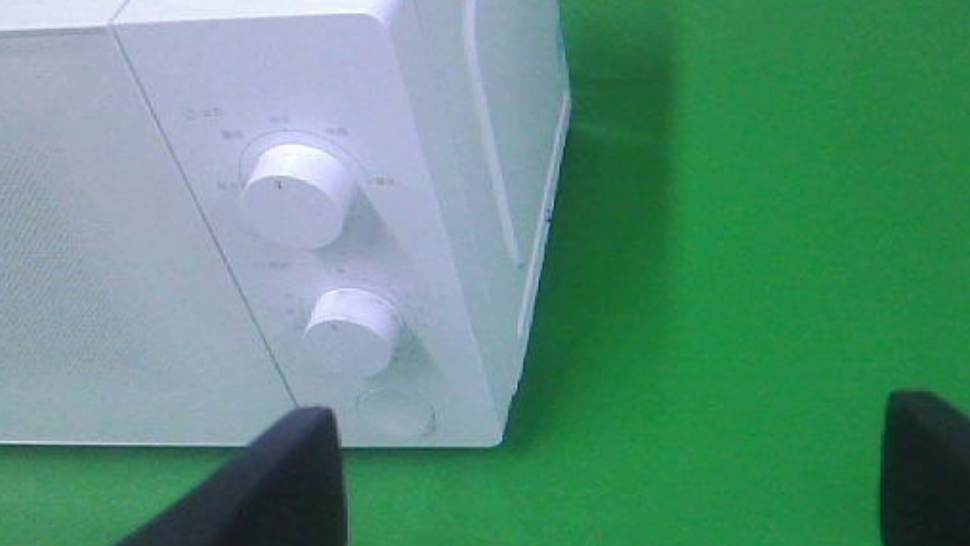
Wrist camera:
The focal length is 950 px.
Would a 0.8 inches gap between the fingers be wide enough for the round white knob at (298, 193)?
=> No.
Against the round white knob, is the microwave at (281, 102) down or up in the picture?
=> Up.
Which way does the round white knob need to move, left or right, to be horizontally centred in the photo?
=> Right.
